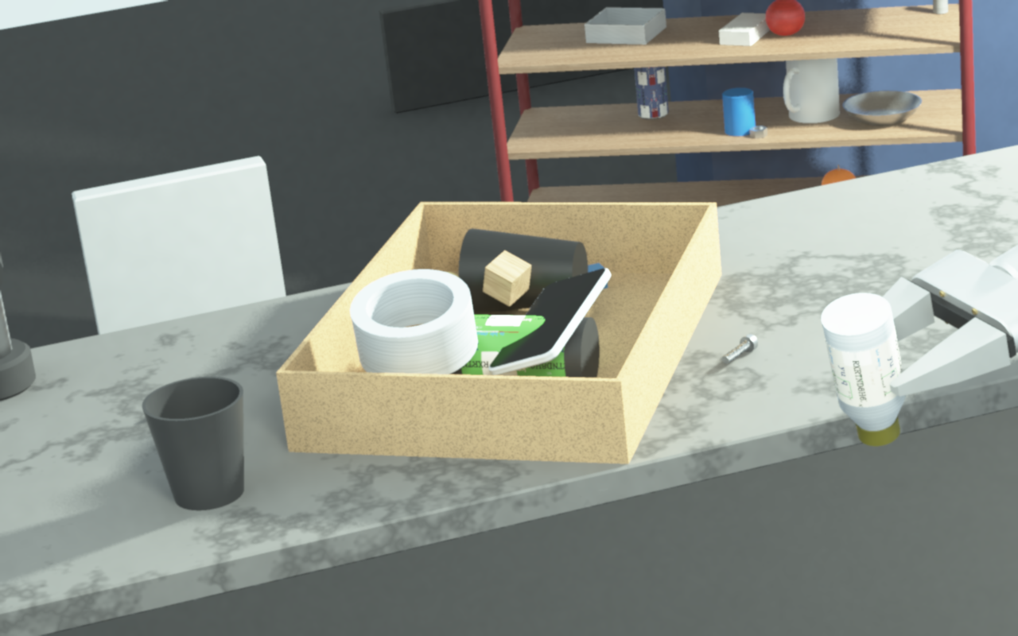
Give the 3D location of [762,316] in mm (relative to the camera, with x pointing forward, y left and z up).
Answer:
(2119, -235, 1)

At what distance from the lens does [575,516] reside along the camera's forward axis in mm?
3336

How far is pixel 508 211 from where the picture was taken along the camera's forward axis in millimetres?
2251

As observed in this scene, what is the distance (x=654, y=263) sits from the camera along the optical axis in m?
2.231

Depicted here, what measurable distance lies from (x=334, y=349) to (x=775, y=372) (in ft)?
1.287

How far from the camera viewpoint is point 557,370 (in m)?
1.974

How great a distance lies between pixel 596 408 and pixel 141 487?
1.289ft

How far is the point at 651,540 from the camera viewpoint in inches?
127.84

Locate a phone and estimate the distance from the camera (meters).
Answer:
(557, 323), 1.970 meters

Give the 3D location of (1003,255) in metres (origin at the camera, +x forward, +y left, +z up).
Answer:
(1.628, -0.352, 0.045)

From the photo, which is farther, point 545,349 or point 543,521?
point 543,521

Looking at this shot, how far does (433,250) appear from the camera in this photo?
229.2 centimetres

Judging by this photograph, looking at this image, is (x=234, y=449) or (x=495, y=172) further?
(x=495, y=172)

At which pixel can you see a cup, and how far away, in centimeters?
(200,440), 183.9 centimeters

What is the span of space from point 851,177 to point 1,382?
6.910 ft

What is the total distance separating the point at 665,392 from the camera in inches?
78.37

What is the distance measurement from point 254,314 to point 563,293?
14.77 inches

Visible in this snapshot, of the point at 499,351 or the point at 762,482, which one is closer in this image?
the point at 499,351

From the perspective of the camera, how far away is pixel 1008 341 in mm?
1567
